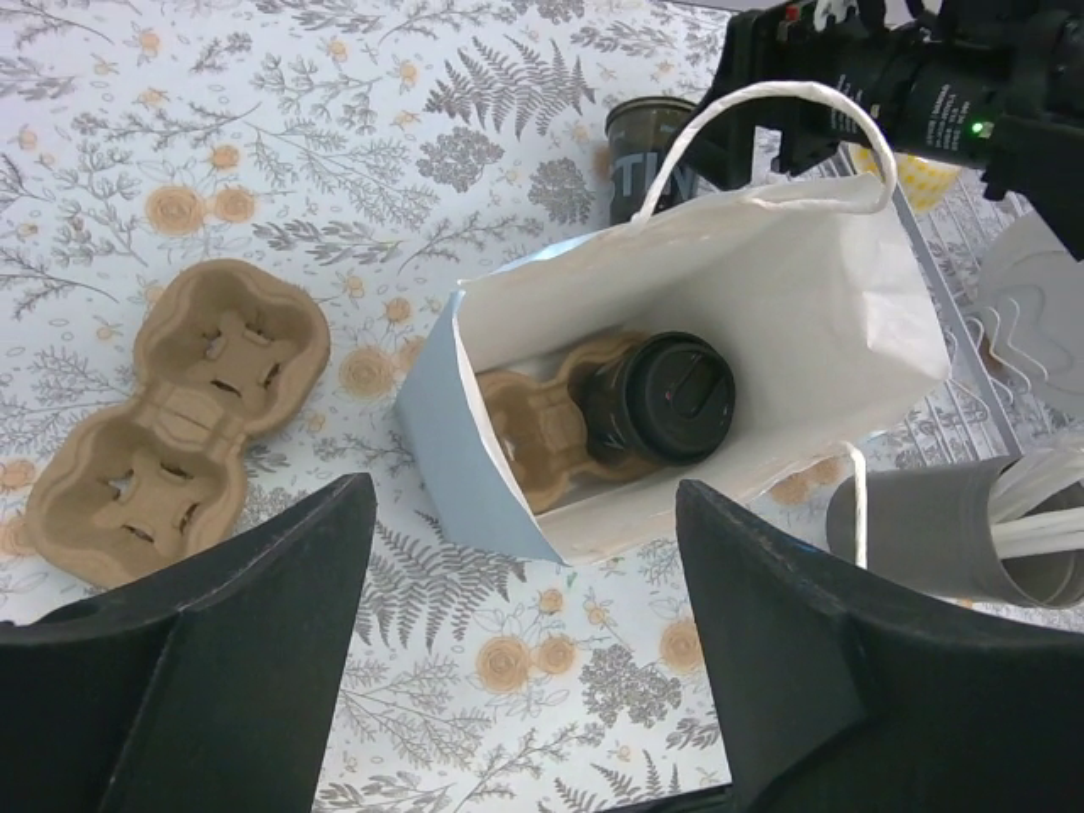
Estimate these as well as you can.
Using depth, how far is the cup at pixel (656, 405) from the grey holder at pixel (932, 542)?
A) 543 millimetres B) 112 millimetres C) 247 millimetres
C
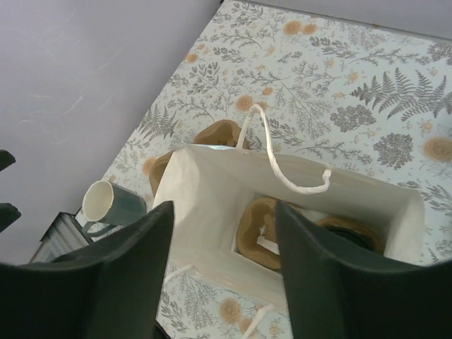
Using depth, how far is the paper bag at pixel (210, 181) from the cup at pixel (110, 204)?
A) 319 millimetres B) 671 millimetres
A
